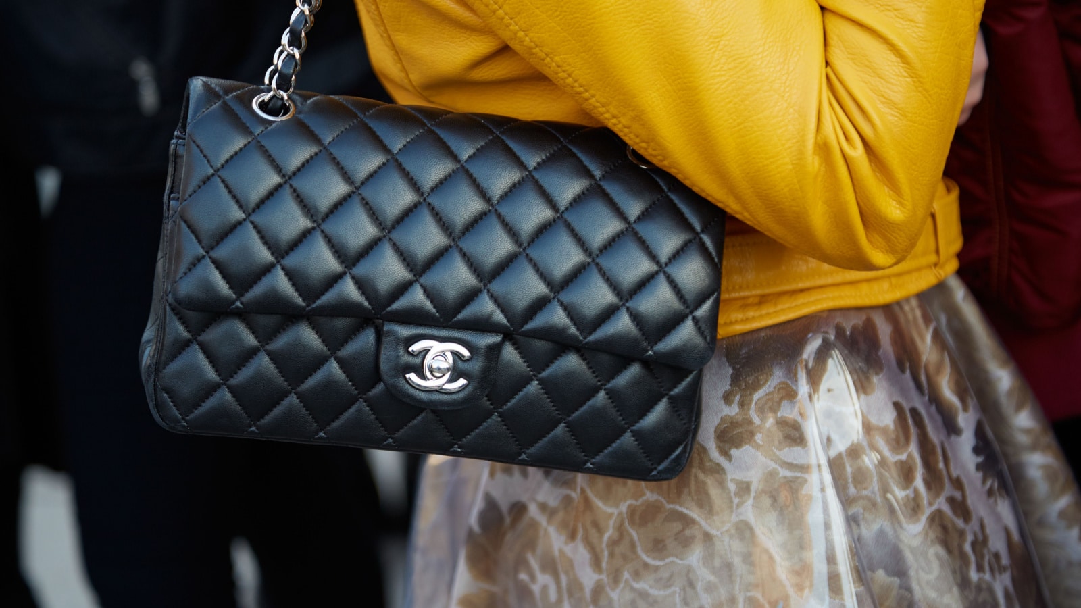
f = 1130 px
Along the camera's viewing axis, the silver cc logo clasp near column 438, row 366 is 532 mm out.
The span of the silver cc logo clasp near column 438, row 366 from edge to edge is 31 mm.
